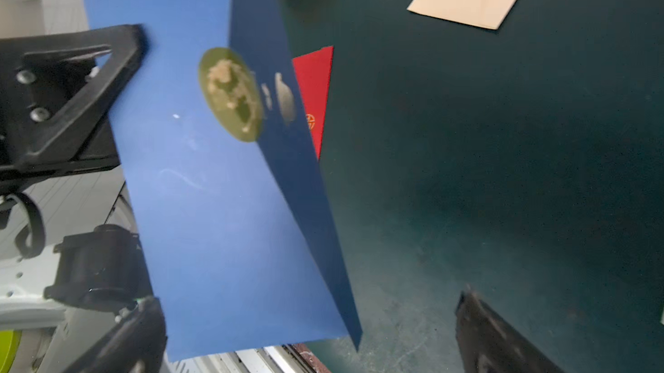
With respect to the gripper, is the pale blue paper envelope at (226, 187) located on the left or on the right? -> The answer is left.
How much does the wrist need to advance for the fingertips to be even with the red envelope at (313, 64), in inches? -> 14.9 in in the pointing direction.
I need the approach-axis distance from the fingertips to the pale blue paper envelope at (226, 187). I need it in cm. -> 5.1 cm in the pointing direction.
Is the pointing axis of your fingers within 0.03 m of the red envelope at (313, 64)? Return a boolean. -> True
